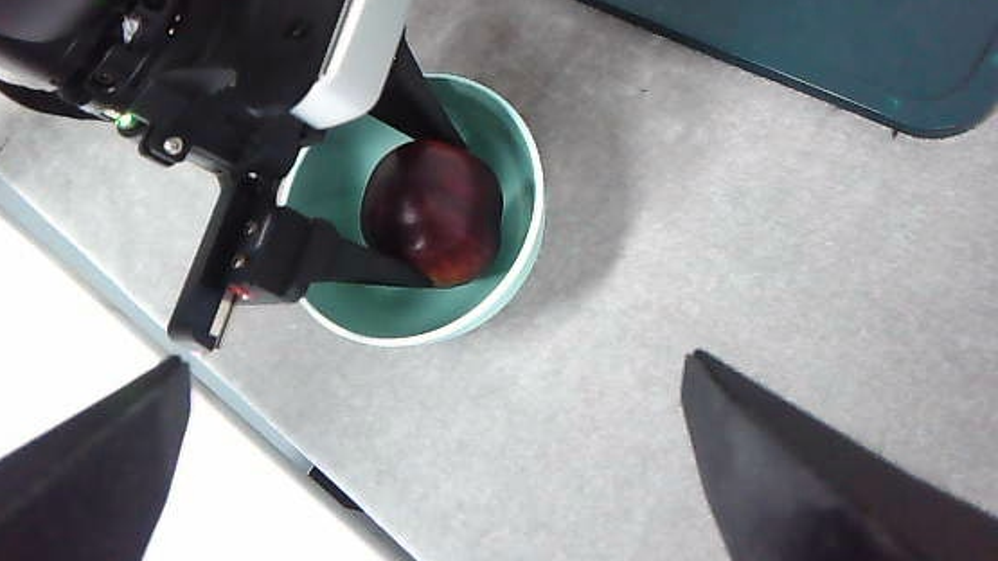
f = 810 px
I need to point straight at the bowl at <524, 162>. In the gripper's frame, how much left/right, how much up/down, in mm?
Shift 35mm right and 40mm down.
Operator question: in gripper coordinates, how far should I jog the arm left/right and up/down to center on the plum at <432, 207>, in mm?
Shift 2mm left and 47mm down.
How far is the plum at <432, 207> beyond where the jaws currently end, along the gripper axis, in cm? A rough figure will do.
I'd say 18cm.
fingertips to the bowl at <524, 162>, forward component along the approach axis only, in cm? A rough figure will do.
21cm along the approach axis.
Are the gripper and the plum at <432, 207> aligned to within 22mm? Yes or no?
No
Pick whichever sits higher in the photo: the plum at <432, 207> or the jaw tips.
The plum at <432, 207> is higher in the photo.
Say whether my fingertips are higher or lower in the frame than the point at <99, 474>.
In the frame, the fingertips appear higher than the point at <99, 474>.
